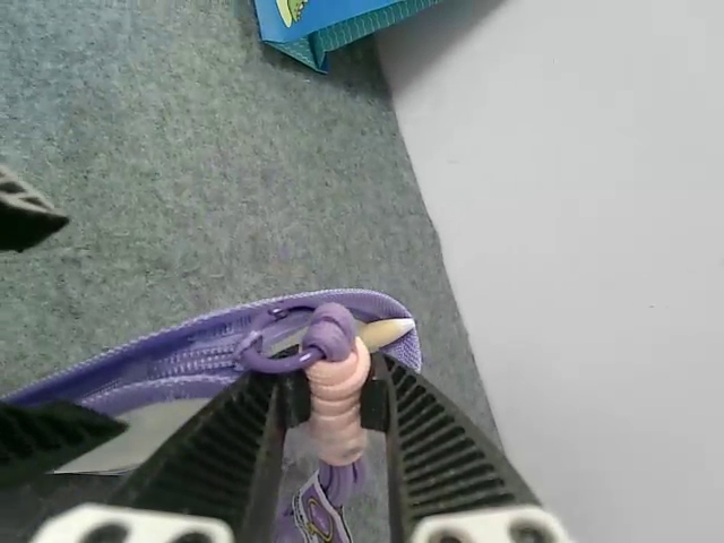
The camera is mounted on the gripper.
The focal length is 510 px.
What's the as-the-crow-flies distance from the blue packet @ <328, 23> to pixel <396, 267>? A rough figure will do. 23 cm
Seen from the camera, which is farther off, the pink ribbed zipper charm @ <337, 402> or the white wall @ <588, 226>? the white wall
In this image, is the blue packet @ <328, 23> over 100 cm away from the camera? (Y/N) N
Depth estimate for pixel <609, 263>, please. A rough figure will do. 41 cm
